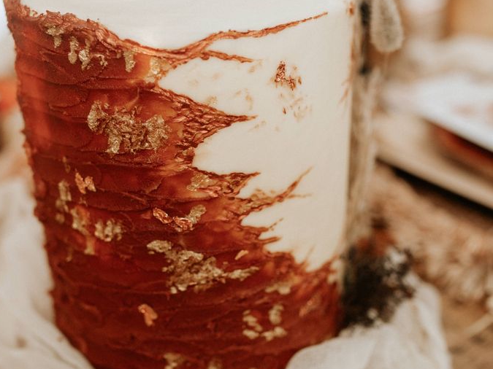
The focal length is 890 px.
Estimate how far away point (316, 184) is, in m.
0.422
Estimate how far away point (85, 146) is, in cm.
39.5
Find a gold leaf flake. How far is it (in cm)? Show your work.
Position in the image: (193, 268)
Endpoints: (150, 252), (245, 278)
Apparent size = sqrt((245 - 150)^2 + (278 - 252)^2) = 98 px
True size: about 4.5 cm
Depth = focal length * true size / apparent size = 890 * 4.5 / 98 = 40.9 cm
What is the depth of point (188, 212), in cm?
39.6
